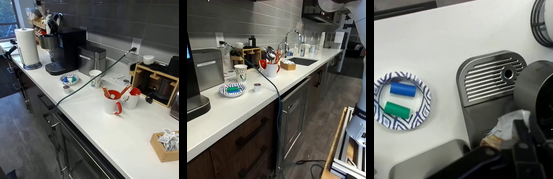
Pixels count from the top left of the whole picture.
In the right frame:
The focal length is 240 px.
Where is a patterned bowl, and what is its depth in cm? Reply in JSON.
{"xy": [399, 100], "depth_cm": 62.7}
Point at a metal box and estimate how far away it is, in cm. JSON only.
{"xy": [426, 167], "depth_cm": 62.8}
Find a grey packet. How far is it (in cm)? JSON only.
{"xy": [508, 123], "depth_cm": 17.0}
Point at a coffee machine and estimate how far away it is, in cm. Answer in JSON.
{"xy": [491, 78], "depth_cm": 65.4}
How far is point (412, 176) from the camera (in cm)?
61.1
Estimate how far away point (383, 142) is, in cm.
65.8
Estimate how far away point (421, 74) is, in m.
0.629
